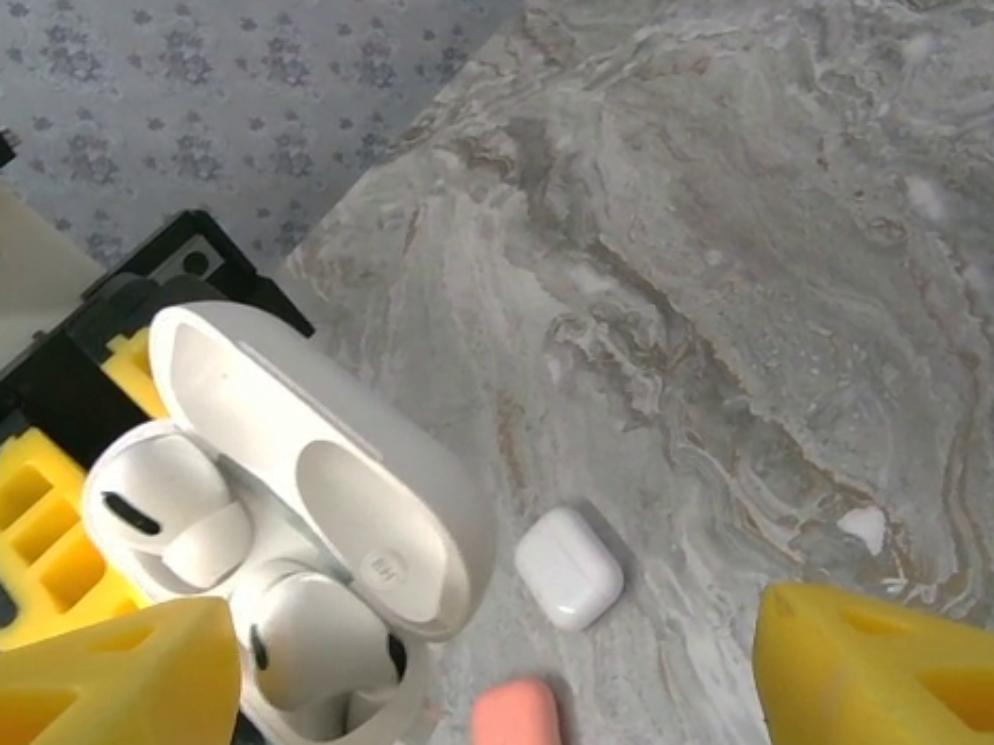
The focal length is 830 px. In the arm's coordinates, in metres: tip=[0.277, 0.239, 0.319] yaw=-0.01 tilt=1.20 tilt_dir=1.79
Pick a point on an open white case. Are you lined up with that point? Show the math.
Open white case: at (335, 484)
Going straight down, the gripper lands at: (495, 628)
Gap right in the image ~ -0.015 m
Gap up in the image ~ 0.018 m
Image right, in the arm's axes = (cos(yaw), sin(yaw)) = (cos(-0.01), sin(-0.01)) = (1.000, -0.010)
Image up, in the arm's axes = (-sin(yaw), cos(yaw)) = (0.010, 1.000)
Move = gap right * image right + gap up * image up = -0.015 * (1.000, -0.010) + 0.018 * (0.010, 1.000) = (-0.015, 0.018) m
Goal = tip + move = (0.277, 0.239) + (-0.015, 0.018) = (0.262, 0.257) m
Distance to move = sqrt((-0.015)**2 + 0.018**2) = 0.023 m
Lined up (within 0.02 m)? 0.023 >= 0.02, so no
